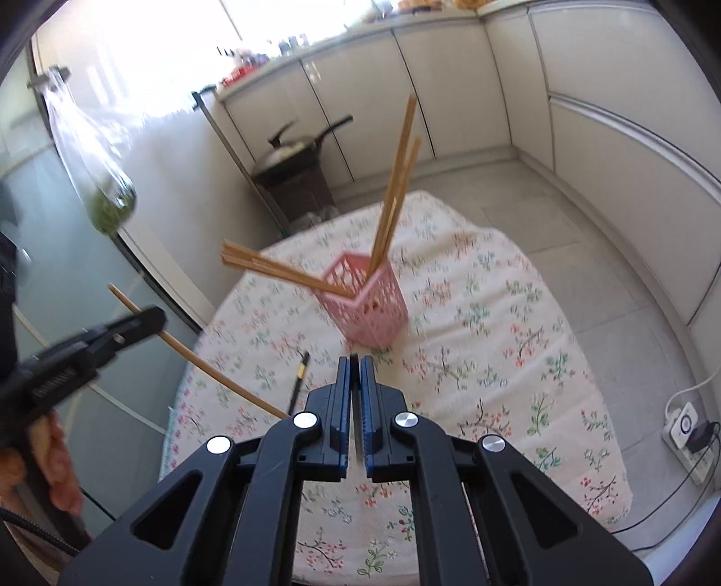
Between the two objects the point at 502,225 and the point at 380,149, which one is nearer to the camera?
the point at 502,225

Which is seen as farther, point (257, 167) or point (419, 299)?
point (257, 167)

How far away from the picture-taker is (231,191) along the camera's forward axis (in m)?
0.956

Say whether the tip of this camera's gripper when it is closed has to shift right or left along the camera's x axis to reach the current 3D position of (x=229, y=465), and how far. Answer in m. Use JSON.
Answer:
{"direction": "left", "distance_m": 0.034}

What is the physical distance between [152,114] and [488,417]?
3.562 ft

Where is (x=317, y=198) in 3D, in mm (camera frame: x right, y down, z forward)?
(-154, -399, 1054)

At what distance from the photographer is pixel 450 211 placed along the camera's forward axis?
0.506m

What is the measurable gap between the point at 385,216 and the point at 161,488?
281 millimetres

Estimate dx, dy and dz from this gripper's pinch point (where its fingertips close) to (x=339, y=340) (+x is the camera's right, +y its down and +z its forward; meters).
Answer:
(-0.024, 0.023, 0.256)

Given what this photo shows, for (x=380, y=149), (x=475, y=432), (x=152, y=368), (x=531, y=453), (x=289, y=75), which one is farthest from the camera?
(x=380, y=149)

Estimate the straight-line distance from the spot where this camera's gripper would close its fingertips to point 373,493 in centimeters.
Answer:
18.6

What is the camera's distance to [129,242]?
0.402 metres

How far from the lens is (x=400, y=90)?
910 mm

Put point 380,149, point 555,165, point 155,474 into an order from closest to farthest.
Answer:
point 155,474, point 555,165, point 380,149

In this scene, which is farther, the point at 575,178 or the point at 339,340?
the point at 575,178

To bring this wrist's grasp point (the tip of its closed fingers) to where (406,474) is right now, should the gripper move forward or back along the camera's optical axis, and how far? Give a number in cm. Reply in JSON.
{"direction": "back", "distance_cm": 6.4}

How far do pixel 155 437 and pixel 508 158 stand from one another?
5.362 feet

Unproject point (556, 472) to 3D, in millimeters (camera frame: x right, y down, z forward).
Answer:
(187, 162, 167)

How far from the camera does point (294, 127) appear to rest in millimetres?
1040

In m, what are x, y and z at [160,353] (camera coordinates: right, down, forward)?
(-0.405, 0.116, 0.465)

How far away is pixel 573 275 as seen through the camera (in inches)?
22.67

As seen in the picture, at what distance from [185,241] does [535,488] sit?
0.876 metres

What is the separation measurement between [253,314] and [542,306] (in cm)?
47.5

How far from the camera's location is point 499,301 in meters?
0.324

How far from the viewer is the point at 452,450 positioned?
6.3 centimetres

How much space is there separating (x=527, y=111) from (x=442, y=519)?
123.1 cm

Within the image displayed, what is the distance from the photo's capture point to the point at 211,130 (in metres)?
0.853
